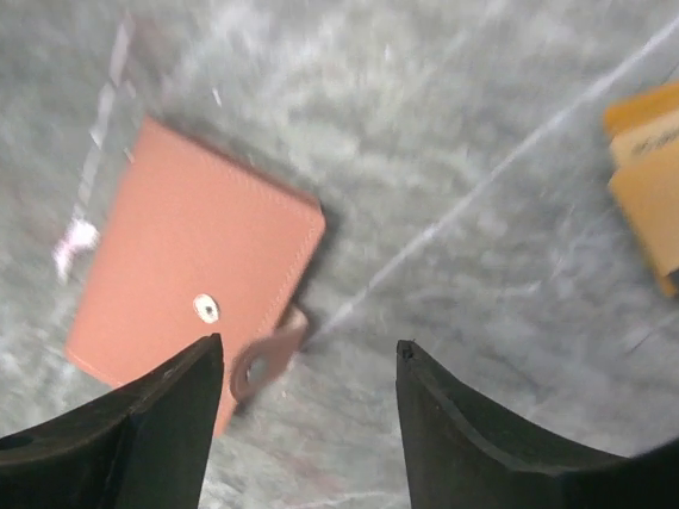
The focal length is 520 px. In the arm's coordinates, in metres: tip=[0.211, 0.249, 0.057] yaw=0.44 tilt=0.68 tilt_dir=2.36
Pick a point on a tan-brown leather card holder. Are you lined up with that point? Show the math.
Tan-brown leather card holder: pixel (213, 233)
Going straight down, the gripper lands at: (349, 302)
Gap right in the picture ≈ -0.046 m
Gap up in the picture ≈ 0.027 m
Picture right, in the arm's axes = (cos(yaw), sin(yaw)) = (cos(0.44), sin(0.44)) = (0.905, 0.426)
Picture up, in the arm's axes = (-sin(yaw), cos(yaw)) = (-0.426, 0.905)
Move = gap right × picture right + gap up × picture up = -0.046 × (0.905, 0.426) + 0.027 × (-0.426, 0.905) = (-0.053, 0.005) m
Goal = tip + move = (0.211, 0.249) + (-0.053, 0.005) = (0.158, 0.254) m
Length of the move = √((-0.053)² + 0.005²) = 0.053 m
Lined up (within 0.02 m)? 0.053 ≥ 0.02, so no
